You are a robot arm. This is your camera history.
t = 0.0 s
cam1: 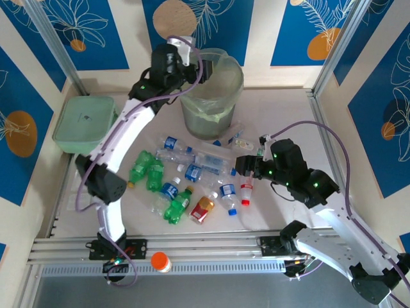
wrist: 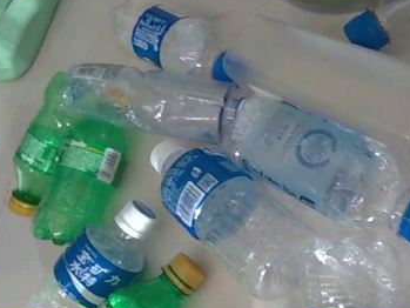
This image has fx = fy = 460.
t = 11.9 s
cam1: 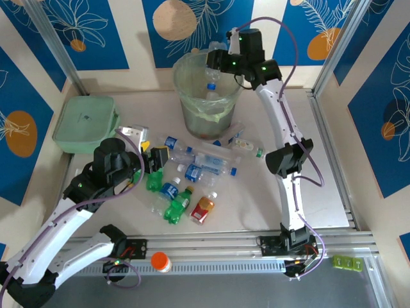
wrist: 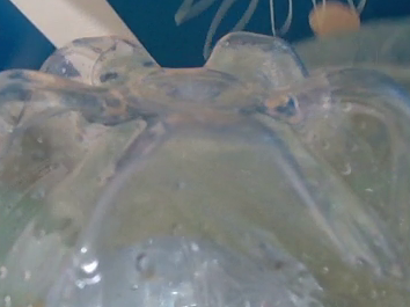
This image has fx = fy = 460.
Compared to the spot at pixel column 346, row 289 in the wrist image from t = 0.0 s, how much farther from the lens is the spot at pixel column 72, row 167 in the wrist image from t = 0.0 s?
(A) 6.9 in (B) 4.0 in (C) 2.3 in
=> A
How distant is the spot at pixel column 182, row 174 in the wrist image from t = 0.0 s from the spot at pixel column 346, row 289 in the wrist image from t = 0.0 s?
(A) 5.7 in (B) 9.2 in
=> A
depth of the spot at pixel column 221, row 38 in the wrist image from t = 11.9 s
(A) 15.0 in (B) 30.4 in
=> A
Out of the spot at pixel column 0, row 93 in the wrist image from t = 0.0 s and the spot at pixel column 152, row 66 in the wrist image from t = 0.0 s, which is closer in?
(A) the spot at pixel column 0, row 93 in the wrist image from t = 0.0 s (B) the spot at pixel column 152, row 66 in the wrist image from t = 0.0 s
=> B
